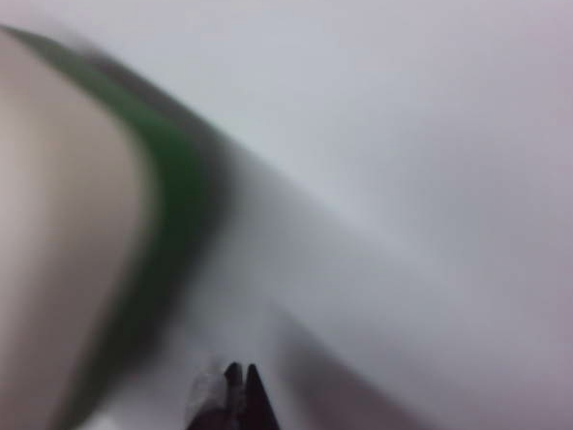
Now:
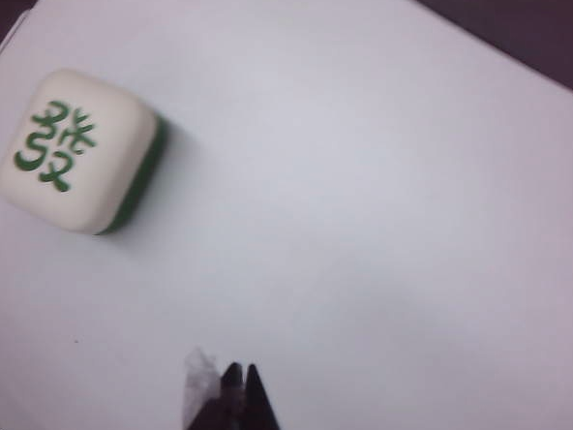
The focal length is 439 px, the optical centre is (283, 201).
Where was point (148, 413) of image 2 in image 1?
out of view
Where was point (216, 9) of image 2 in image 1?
out of view
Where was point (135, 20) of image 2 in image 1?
out of view
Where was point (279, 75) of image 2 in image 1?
out of view
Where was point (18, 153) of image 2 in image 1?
out of view
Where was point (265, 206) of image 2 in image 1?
out of view
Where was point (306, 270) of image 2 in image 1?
out of view
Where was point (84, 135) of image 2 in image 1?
out of view
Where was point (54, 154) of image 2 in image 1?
out of view
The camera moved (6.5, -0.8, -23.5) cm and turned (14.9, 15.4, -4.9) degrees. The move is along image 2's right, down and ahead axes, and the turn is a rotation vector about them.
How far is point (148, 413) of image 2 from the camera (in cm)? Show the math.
In image 1: out of view, so can't triangulate
Depth ≈ 33.3 cm
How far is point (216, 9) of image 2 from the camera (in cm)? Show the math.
In image 1: out of view, so can't triangulate
Depth ≈ 37.2 cm
